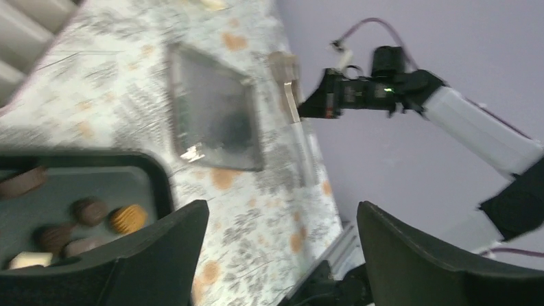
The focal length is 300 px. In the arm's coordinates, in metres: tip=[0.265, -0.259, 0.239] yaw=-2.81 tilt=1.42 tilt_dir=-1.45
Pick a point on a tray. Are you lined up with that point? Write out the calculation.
Tray: at (122, 178)
Where the gripper would land if lowered straight down: (75, 248)
Error right in the image ~ 0.024 m
Error up in the image ~ 0.079 m
Image right, in the arm's axes = (cos(yaw), sin(yaw)) = (cos(-2.81), sin(-2.81)) = (-0.946, -0.326)
Image up, in the arm's axes = (-sin(yaw), cos(yaw)) = (0.326, -0.946)
Move = error right * image right + error up * image up = 0.024 * (-0.946, -0.326) + 0.079 * (0.326, -0.946) = (0.003, -0.083) m
New position = tip + move = (0.265, -0.259) + (0.003, -0.083) = (0.268, -0.342) m
Length of the move = sqrt(0.003**2 + (-0.083)**2) = 0.083 m
Lined up (within 0.02 m)? 0.083 >= 0.02, so no
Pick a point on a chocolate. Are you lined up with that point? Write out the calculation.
Chocolate: at (90, 208)
Where the gripper would land if lowered straight down: (75, 248)
Error right in the image ~ -0.004 m
Error up in the image ~ 0.033 m
Image right, in the arm's axes = (cos(yaw), sin(yaw)) = (cos(-2.81), sin(-2.81)) = (-0.946, -0.326)
Image up, in the arm's axes = (-sin(yaw), cos(yaw)) = (0.326, -0.946)
Move = error right * image right + error up * image up = -0.004 * (-0.946, -0.326) + 0.033 * (0.326, -0.946) = (0.015, -0.030) m
New position = tip + move = (0.265, -0.259) + (0.015, -0.030) = (0.280, -0.289) m
Length of the move = sqrt(0.015**2 + (-0.030)**2) = 0.034 m
Lined up (within 0.02 m)? 0.034 >= 0.02, so no
